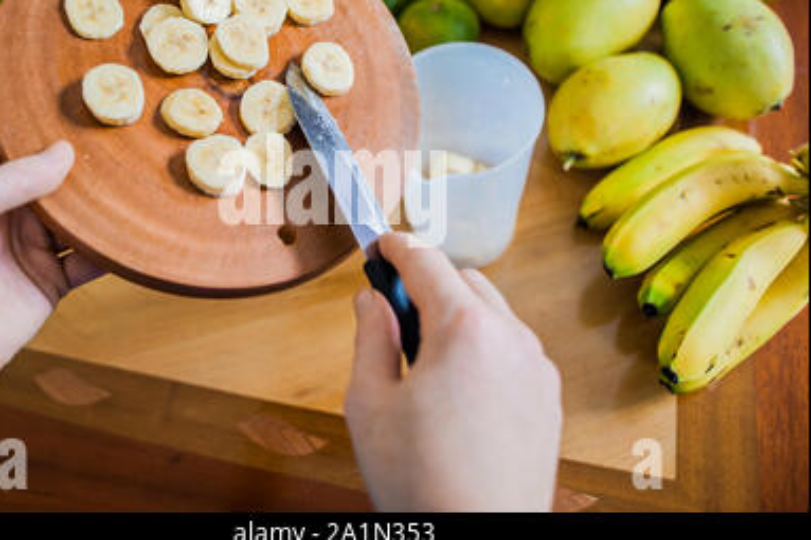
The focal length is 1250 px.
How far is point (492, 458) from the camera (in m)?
0.586
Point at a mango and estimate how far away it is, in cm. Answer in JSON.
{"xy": [591, 11], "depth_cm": 80.7}
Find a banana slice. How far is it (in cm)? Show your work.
Position in the image: (217, 166)
Edges: (195, 140), (238, 191)
Size in the image = √((238 - 195)² + (191 - 140)²) = 67 px
Real size ≈ 3.5 cm
Depth = focal length × real size / size in the image = 1250 × 3.5 / 67 = 65.3 cm
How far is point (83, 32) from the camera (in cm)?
67.5
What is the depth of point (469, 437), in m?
0.583
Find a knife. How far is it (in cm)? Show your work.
Position in the image: (354, 204)
Edges: (293, 62), (416, 356)
Size in the image = √((416 - 293)² + (356 - 62)²) = 319 px
Real size ≈ 16.7 cm
Depth = focal length × real size / size in the image = 1250 × 16.7 / 319 = 65.4 cm
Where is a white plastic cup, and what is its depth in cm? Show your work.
Position in the image: (481, 132)
Edges: (464, 265), (481, 45)
Size in the image = √((481 - 464)² + (265 - 45)²) = 221 px
Real size ≈ 13.7 cm
Depth = focal length × real size / size in the image = 1250 × 13.7 / 221 = 77.5 cm
